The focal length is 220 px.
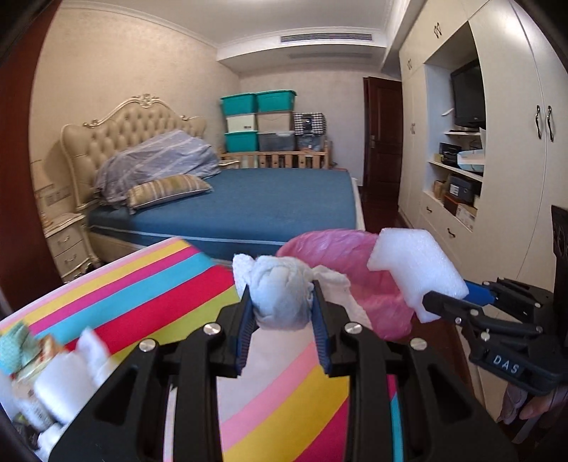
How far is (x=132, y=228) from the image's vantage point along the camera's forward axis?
108.8 centimetres

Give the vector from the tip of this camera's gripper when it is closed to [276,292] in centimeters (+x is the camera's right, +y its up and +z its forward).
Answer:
(-0.3, 0.6, -2.5)

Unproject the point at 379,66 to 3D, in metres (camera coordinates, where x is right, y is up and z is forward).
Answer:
(1.709, 2.990, 2.772)

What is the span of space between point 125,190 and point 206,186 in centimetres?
64.7

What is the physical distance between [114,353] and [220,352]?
0.240 metres

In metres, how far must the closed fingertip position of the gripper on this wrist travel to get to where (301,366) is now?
0.119

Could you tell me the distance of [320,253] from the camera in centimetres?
43.6

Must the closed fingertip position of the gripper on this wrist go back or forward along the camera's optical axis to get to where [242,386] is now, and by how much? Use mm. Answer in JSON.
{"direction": "forward", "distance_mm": 40}

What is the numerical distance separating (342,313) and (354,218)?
96.6 cm

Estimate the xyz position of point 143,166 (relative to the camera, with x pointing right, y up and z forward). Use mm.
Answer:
(-1097, 532, 1405)

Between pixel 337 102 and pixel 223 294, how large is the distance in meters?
4.064

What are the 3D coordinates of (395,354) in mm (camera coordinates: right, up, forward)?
(42, -45, 65)

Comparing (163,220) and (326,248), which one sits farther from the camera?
(163,220)

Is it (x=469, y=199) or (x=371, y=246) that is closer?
(x=371, y=246)

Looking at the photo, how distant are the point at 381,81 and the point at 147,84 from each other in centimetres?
352.5

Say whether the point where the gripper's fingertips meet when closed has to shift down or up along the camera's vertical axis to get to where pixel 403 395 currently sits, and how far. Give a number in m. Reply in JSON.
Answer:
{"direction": "down", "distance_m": 0.021}

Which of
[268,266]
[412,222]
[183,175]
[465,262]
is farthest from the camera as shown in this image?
[412,222]

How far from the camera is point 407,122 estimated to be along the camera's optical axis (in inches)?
83.96

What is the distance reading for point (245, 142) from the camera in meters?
3.255

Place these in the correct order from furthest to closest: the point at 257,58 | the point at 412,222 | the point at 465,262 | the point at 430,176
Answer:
1. the point at 257,58
2. the point at 412,222
3. the point at 430,176
4. the point at 465,262

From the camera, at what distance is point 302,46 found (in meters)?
2.453

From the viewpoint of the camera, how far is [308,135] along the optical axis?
2956 mm

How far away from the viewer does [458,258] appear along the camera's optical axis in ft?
3.420

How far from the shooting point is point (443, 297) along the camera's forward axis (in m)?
0.130

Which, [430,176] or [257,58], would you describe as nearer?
[430,176]

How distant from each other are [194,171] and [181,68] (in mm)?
1823

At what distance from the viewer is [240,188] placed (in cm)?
144.5
